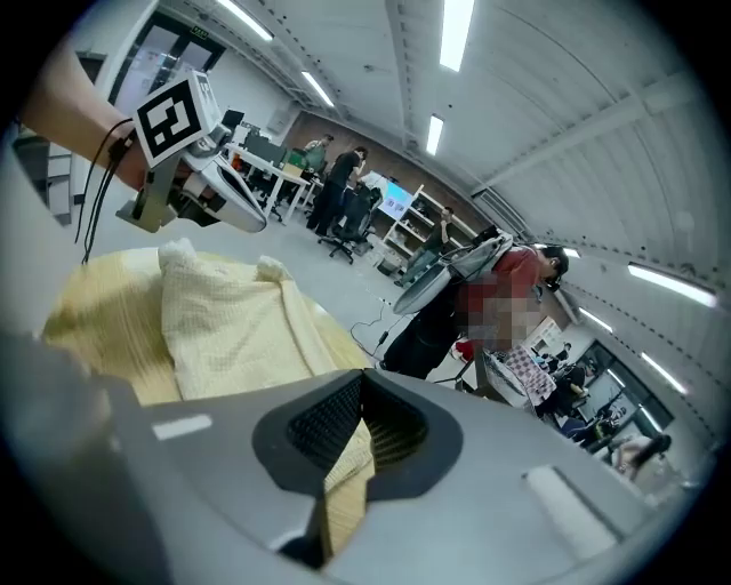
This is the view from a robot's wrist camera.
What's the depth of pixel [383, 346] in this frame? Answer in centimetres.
168.5 centimetres or so.
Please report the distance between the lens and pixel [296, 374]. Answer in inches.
Somewhere near 8.4 inches.
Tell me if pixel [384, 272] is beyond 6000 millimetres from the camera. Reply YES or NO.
NO
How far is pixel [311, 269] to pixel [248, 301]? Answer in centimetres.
Close to 192.9 centimetres.
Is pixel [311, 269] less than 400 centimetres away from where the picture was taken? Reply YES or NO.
YES
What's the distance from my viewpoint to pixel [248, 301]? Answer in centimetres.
I'd estimate 25.9 centimetres.
